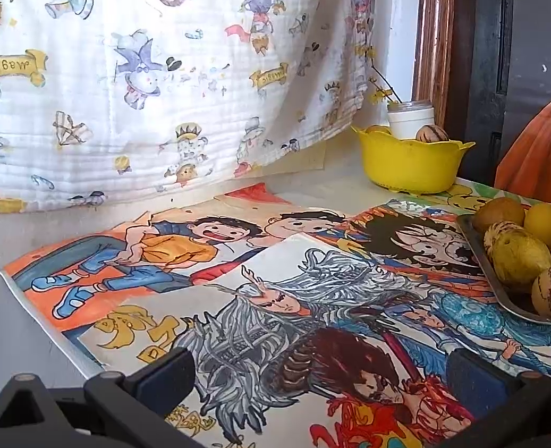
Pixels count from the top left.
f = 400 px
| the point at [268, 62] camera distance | 0.45 m. |
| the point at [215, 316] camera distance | 0.25 m. |
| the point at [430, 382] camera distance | 0.19 m. |
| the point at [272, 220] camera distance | 0.48 m. |
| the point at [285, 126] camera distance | 0.55 m. |
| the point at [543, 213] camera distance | 0.40 m. |
